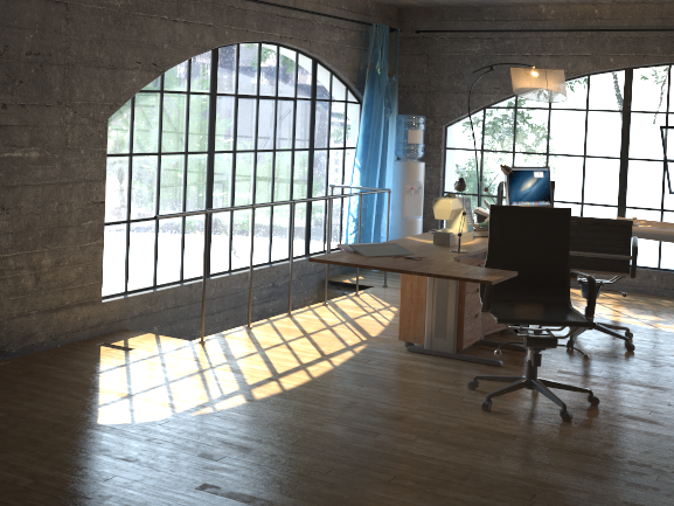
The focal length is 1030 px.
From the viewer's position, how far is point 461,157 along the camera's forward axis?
26.8 meters

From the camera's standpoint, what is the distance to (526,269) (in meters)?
5.76

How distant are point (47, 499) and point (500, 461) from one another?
6.38 feet

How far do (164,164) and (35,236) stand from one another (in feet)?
86.3

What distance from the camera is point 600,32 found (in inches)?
362

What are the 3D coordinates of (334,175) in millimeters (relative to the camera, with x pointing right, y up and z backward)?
(-88, 2821, -37707)

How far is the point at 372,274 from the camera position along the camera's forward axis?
959 cm

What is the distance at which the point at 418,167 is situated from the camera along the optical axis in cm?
983

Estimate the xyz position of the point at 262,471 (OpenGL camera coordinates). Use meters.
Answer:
(-0.31, -0.89, -4.33)

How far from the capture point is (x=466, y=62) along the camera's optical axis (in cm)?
978

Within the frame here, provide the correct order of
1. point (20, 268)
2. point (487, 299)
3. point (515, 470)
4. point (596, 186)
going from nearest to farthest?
point (515, 470), point (487, 299), point (20, 268), point (596, 186)

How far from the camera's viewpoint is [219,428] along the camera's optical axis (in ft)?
15.9

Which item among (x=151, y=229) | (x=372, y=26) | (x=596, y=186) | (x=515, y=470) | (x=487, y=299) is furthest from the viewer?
(x=151, y=229)

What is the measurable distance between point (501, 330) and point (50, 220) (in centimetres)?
311

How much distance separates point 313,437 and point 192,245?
58.9 ft

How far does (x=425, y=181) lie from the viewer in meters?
10.1

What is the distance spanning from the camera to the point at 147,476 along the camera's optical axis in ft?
13.8

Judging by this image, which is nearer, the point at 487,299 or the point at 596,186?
the point at 487,299

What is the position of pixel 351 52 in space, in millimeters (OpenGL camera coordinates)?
(131, 1813, -9229)

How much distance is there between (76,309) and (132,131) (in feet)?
4.03

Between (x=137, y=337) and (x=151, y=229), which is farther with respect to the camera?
(x=151, y=229)

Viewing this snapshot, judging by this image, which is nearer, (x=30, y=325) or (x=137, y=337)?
(x=30, y=325)

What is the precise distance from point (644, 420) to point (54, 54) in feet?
12.4
